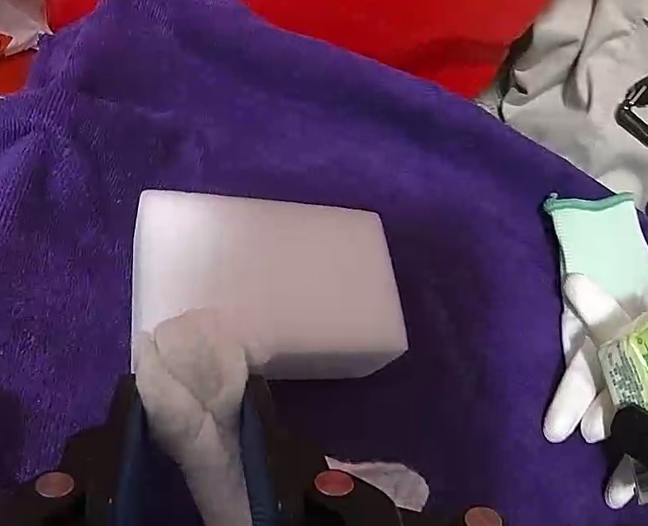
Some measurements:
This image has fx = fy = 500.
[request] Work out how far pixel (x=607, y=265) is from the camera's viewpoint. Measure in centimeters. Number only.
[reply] 23.4
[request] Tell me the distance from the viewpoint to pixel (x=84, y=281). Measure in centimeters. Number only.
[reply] 12.9
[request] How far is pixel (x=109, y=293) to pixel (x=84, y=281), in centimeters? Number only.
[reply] 0.9
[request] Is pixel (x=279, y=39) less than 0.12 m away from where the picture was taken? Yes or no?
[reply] No
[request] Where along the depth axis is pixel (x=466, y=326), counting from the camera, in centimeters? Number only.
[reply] 20.3
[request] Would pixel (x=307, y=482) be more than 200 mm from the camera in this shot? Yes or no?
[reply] No
